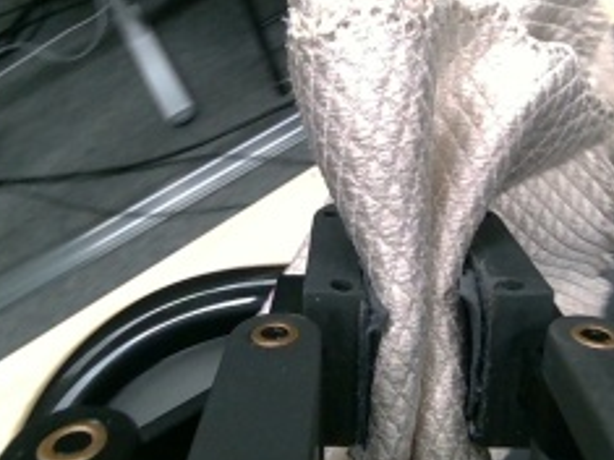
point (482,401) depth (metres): 0.080
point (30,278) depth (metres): 1.282
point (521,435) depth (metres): 0.081
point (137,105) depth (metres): 1.477
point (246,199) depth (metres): 1.251
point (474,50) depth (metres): 0.089
